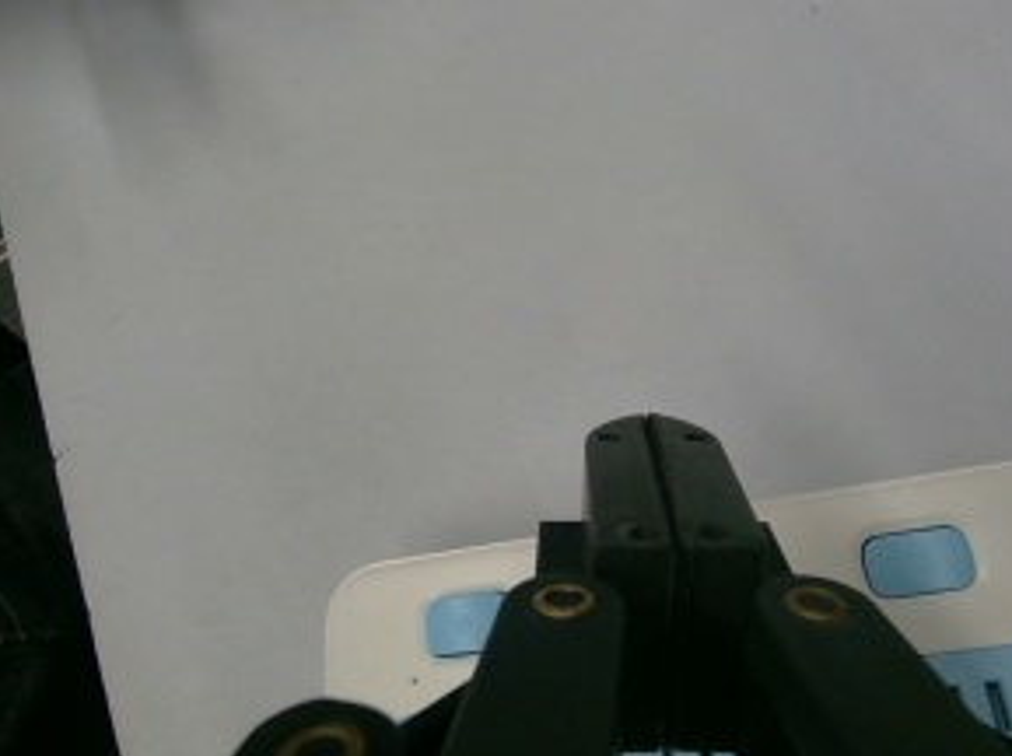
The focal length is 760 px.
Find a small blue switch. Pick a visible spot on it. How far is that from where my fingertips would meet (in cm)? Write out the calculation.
Where the fingertips would meet: pixel (626, 463), depth ~ 11.2 cm
Small blue switch: pixel (915, 561), depth ~ 13.4 cm
Forward = object depth - fingertip depth = 13.4 - 11.2 = 2.2 cm
Right of the fingertips ~ 5.3 cm
Down from the fingertips ~ 1.9 cm
Straight-line distance = sqrt(forward**2 + right**2 + down**2) = sqrt(2.2**2 + 5.3**2 + 1.9**2) = 6.0 cm
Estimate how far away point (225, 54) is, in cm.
27.1
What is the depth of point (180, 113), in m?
0.267
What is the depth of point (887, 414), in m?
0.171
